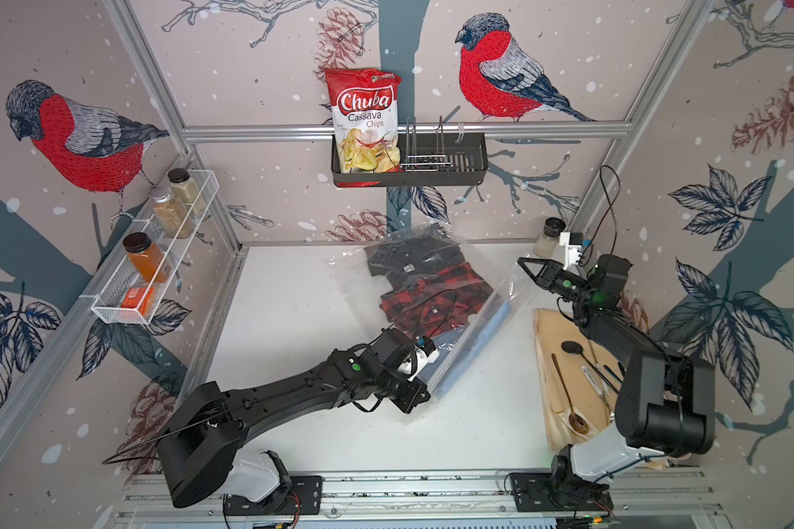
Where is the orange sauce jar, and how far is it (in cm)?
(144, 254), 67.2 cm
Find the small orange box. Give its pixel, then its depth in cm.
(135, 298), 67.9 cm
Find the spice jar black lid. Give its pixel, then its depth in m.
(177, 175), 0.815 m
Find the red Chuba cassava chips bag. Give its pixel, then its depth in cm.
(364, 103), 83.0 cm
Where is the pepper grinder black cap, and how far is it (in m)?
(553, 227), 1.123 m
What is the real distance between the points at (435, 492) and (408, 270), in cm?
61.5
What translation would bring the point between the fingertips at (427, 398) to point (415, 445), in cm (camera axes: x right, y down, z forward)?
-2.3, 12.7, 4.4
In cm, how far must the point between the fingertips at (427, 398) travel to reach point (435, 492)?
19.8
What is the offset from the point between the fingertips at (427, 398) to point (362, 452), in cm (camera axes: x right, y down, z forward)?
-14.5, 13.7, 3.3
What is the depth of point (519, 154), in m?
1.06
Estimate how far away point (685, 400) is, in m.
0.49
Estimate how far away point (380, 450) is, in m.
0.82
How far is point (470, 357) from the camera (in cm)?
83.2
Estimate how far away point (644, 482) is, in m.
0.78
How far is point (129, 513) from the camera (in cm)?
74.0
